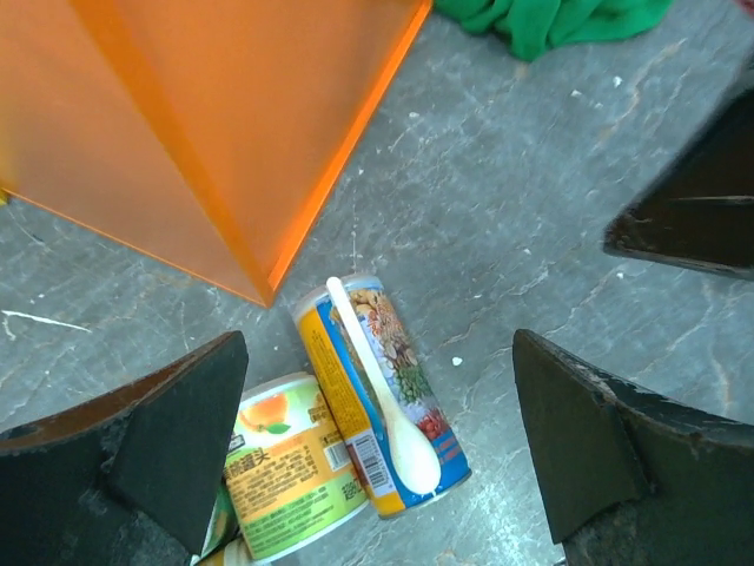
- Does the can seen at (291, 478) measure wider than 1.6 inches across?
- Yep.
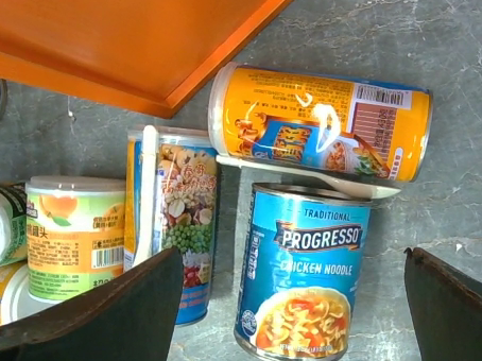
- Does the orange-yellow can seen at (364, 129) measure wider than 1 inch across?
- Yep.
